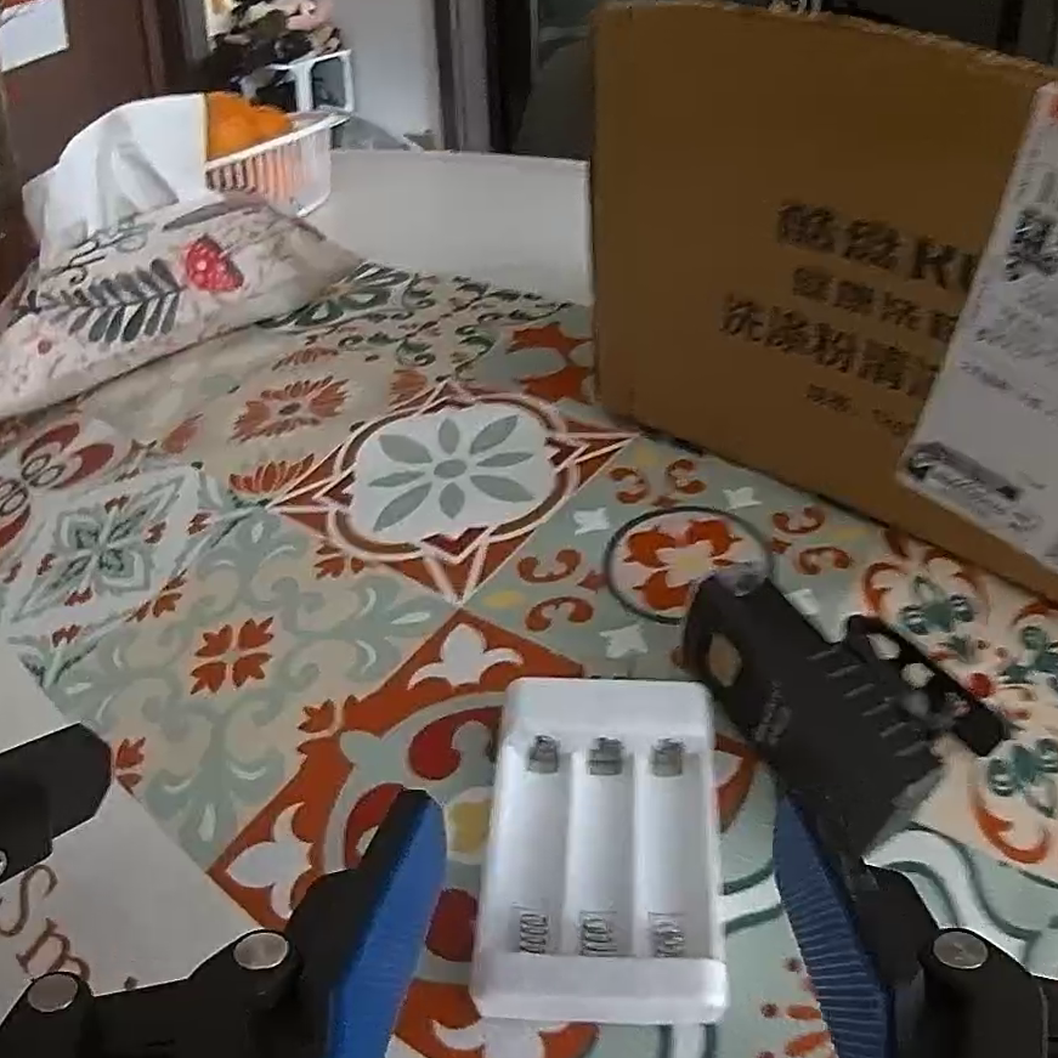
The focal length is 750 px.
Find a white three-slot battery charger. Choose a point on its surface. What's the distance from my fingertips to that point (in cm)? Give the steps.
Where the fingertips would meet: at (614, 819), depth ~ 12.9 cm
White three-slot battery charger: at (599, 871), depth ~ 14.7 cm
Forward = object depth - fingertip depth = 14.7 - 12.9 = 1.8 cm
Right of the fingertips ~ -0.3 cm
Down from the fingertips ~ 1.6 cm
Straight-line distance = sqrt(forward**2 + right**2 + down**2) = sqrt(1.8**2 + (-0.3)**2 + 1.6**2) = 2.4 cm
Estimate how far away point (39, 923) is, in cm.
13.4
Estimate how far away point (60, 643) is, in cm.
19.8
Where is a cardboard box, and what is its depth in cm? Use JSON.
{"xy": [842, 264], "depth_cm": 18.2}
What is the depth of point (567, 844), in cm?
15.1
